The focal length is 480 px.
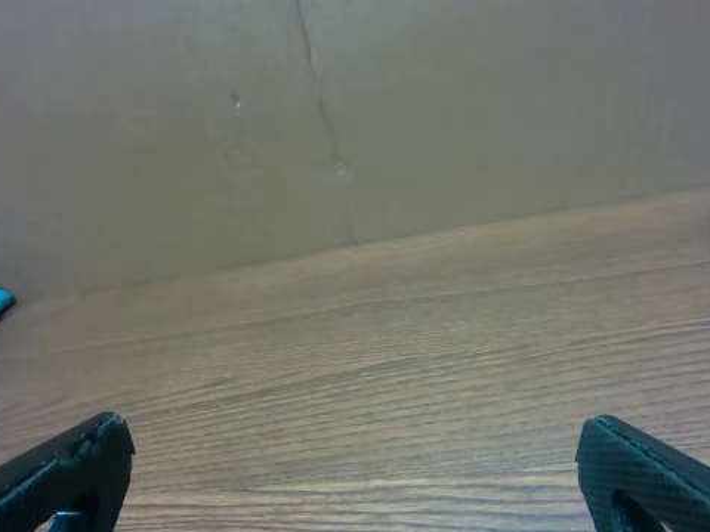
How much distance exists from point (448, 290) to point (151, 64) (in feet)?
1.40

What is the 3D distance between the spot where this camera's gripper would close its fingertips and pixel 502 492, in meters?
0.22

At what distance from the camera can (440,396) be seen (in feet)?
1.18

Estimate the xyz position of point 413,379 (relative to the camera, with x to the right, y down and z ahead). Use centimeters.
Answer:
(4.7, 9.1, 38.5)

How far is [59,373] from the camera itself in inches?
20.63

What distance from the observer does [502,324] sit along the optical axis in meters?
0.42

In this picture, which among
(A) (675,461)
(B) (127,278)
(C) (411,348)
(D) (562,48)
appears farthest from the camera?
(B) (127,278)

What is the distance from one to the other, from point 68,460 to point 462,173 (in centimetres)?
56.0

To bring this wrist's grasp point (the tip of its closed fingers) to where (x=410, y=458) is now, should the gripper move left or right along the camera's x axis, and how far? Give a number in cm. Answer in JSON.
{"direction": "right", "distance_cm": 3.7}

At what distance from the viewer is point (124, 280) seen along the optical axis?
2.333 ft

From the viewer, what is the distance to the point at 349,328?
47.0 centimetres

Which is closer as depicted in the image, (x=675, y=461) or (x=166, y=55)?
(x=675, y=461)

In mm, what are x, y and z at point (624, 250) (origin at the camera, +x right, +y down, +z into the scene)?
(271, -16, 480)

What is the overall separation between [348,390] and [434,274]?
0.623 feet

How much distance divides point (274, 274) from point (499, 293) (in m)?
0.29

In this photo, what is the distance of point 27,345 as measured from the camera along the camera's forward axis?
610 millimetres

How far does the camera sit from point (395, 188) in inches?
23.74

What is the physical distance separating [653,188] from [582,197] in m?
0.08

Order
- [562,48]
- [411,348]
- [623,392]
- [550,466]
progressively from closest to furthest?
[550,466] < [623,392] < [411,348] < [562,48]

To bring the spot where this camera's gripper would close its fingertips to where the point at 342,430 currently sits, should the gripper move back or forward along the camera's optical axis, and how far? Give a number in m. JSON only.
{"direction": "forward", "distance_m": 0.257}

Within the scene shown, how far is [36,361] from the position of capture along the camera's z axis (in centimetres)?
56.3

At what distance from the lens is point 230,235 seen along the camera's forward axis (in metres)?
0.66

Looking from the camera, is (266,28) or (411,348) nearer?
(411,348)

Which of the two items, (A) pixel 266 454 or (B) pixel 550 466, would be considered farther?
(A) pixel 266 454

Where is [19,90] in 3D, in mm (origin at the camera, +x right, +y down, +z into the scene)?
(-411, -215, 581)

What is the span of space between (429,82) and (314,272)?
0.26 metres

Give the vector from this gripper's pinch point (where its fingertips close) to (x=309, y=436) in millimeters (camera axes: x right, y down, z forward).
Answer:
(-33, 92, 260)
